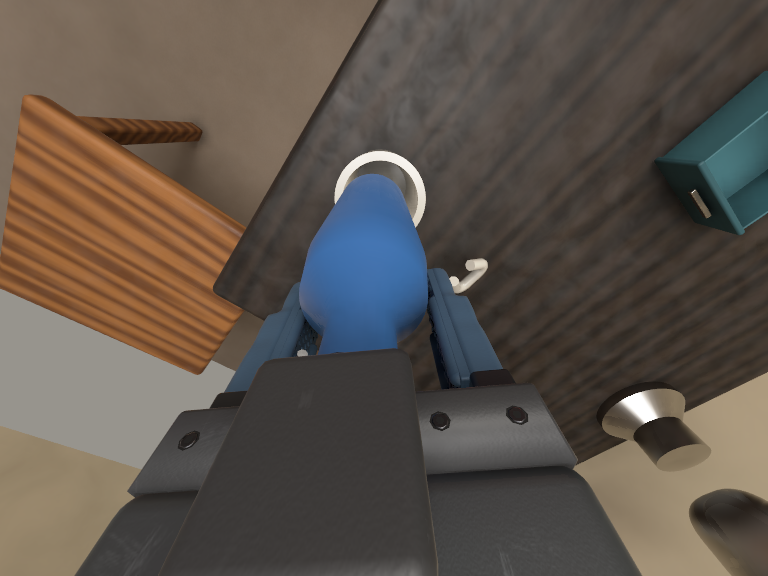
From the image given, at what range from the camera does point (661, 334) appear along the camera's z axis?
551 millimetres

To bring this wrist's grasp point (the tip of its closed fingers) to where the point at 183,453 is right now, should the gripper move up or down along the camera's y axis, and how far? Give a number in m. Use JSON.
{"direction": "down", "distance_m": 0.034}

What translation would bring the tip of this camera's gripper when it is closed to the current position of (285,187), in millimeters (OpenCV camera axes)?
(-138, -152, 244)

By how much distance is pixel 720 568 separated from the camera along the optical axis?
0.597 meters

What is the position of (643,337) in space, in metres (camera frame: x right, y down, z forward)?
(0.527, 0.101, 0.554)

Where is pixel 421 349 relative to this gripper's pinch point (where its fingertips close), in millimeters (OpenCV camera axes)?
(84, 122, 404)

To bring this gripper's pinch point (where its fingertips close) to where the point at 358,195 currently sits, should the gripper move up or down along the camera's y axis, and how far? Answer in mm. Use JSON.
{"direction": "up", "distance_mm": 61}

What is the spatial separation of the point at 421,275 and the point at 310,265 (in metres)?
0.045

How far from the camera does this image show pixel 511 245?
0.452 meters

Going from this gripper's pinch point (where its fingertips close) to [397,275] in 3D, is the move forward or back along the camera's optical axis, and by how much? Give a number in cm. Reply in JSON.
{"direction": "back", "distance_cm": 5.4}

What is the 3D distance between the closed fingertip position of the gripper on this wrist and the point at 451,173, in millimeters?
311

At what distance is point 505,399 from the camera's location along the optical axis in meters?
0.067

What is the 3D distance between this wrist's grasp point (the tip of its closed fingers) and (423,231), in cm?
30.4

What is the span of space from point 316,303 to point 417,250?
51 millimetres

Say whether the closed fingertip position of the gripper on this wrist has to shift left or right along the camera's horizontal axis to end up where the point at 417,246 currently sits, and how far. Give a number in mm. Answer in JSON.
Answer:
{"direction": "right", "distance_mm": 23}

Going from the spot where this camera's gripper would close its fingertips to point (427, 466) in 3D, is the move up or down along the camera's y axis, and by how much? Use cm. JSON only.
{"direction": "down", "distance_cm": 3.2}

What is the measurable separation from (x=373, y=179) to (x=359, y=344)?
0.178 m

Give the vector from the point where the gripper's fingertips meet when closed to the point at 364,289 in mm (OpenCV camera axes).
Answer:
(0, -4, -60)

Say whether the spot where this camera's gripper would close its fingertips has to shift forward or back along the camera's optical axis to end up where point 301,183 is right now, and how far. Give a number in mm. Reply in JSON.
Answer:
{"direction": "forward", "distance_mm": 241}

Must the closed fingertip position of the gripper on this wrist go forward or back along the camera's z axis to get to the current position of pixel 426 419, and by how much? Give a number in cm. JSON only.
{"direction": "back", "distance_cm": 9.3}
